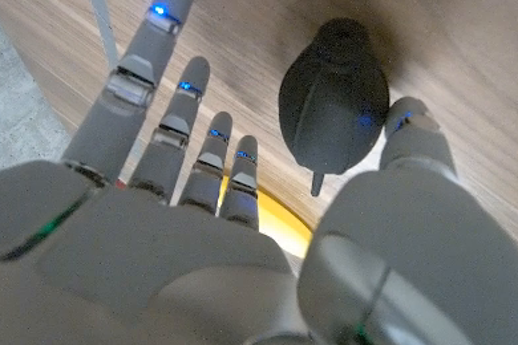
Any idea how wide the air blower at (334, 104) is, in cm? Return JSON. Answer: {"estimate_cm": 5.0}
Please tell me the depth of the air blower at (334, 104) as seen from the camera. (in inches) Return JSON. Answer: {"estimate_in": 4.7}
